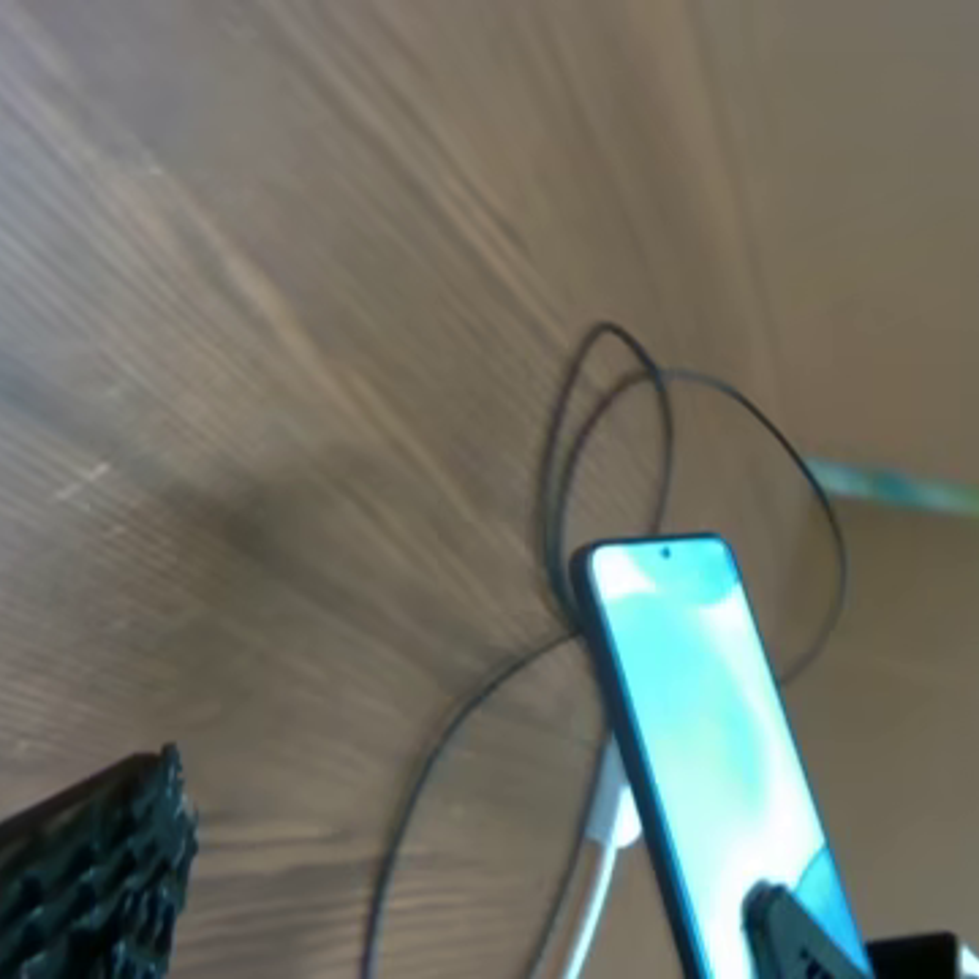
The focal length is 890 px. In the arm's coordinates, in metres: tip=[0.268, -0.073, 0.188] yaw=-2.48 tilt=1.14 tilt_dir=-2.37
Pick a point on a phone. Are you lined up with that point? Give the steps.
Phone: pixel (670, 624)
Where the gripper would land if lowered vertically: left of the image
Error right in the image ≈ 0.137 m
Error up in the image ≈ -0.056 m
Image right, in the arm's axes = (cos(yaw), sin(yaw)) = (cos(-2.48), sin(-2.48)) = (-0.789, -0.614)
Image up, in the arm's axes = (-sin(yaw), cos(yaw)) = (0.614, -0.789)
Move = error right × image right + error up × image up = 0.137 × (-0.789, -0.614) + (-0.056) × (0.614, -0.789) = (-0.142, -0.040) m
Goal = tip + move = (0.268, -0.073) + (-0.142, -0.040) = (0.126, -0.113) m
Length of the move = √((-0.142)² + (-0.040)²) = 0.148 m
Lined up (within 0.02 m)? 0.148 ≥ 0.02, so no
